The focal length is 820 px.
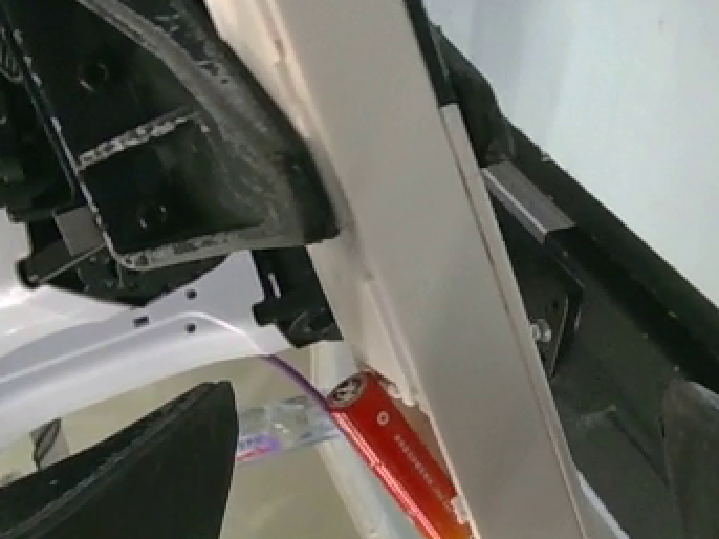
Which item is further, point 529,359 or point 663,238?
point 663,238

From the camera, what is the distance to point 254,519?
160.8cm

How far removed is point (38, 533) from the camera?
82 mm

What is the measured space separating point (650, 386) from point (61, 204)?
27.6 centimetres

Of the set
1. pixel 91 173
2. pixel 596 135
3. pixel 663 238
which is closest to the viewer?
pixel 91 173

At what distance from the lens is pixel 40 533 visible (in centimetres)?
8.2

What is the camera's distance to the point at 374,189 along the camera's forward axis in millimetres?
115

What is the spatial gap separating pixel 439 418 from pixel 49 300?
24.4cm

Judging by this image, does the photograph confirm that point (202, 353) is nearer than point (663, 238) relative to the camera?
No

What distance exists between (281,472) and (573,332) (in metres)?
1.14

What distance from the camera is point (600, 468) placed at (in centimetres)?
45.0

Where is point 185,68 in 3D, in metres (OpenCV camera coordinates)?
(-0.025, -0.029, 0.125)

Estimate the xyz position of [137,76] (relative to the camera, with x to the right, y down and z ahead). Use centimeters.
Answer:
(-4.4, -3.9, 17.2)

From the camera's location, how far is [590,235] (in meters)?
0.43

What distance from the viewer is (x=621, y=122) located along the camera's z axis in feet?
1.25

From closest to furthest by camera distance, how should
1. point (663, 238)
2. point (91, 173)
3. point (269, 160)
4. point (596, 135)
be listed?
point (269, 160)
point (91, 173)
point (663, 238)
point (596, 135)

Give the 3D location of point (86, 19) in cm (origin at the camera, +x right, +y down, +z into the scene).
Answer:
(-5.4, -4.9, 17.1)

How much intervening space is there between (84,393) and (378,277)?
1.207ft

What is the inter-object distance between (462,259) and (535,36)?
34.6 cm

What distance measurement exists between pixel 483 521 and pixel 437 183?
55 millimetres

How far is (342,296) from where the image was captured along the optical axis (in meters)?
0.14

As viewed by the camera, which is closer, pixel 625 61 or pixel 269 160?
pixel 269 160

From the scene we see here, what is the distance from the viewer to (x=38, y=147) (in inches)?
10.23
